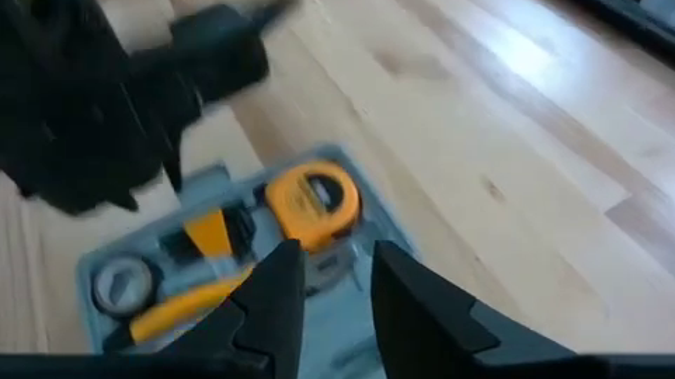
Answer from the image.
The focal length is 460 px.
width of the yellow tape measure? Tell me briefly. Looks like 0.060 m.
